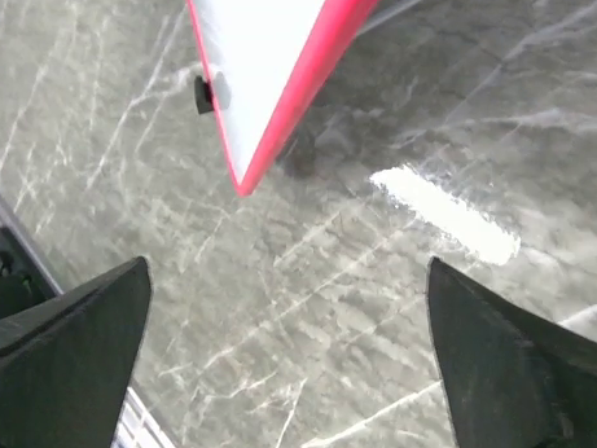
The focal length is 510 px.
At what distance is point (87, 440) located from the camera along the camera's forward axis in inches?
4.32

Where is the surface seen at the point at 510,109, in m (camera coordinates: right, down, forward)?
(0.093, -0.050, 0.219)

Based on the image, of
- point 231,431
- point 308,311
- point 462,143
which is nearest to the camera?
point 462,143

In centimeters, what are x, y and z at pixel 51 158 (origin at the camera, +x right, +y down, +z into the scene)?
(-24.5, -6.5, 50.3)

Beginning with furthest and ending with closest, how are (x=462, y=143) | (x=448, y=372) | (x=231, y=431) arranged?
1. (x=231, y=431)
2. (x=462, y=143)
3. (x=448, y=372)

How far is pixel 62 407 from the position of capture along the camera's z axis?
9.9cm

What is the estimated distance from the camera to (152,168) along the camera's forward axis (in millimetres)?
395

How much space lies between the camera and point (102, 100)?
42.7cm

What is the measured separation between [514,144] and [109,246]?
353 mm

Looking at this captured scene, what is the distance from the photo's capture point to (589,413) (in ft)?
0.207

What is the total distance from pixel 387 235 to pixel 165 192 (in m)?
0.193

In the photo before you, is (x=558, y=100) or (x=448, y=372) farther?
(x=558, y=100)

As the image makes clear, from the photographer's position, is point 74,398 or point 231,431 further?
point 231,431

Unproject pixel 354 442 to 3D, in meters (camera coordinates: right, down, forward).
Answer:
(0.033, 0.128, 0.301)

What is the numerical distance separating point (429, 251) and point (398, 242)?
18 millimetres

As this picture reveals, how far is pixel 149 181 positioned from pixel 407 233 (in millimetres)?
224

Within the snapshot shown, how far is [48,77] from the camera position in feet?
1.593

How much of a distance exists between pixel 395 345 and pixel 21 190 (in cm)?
46.7

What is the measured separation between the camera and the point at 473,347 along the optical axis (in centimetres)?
10.7

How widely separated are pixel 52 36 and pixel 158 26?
167 millimetres

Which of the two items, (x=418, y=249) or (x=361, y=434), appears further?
(x=361, y=434)

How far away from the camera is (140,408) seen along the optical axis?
450 millimetres

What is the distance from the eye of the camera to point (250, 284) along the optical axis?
0.339 m
